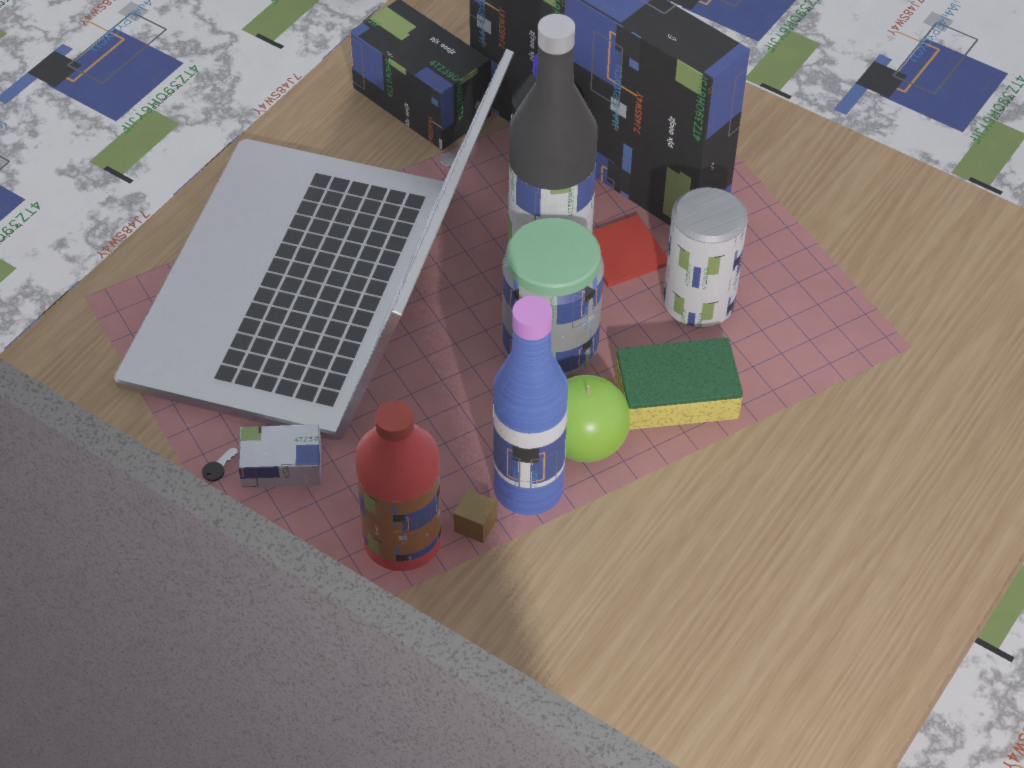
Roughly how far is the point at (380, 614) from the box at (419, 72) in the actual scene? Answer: Around 0.97 m.
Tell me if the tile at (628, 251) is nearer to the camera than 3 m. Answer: Yes.
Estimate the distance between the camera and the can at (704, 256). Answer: Around 1.70 m.
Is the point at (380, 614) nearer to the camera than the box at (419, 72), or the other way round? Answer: The point at (380, 614).
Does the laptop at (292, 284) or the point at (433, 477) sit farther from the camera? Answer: The laptop at (292, 284).
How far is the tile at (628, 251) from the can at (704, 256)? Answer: Around 0.14 m.
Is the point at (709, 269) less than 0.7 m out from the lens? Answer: No.
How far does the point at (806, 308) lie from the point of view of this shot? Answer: Around 1.79 m.
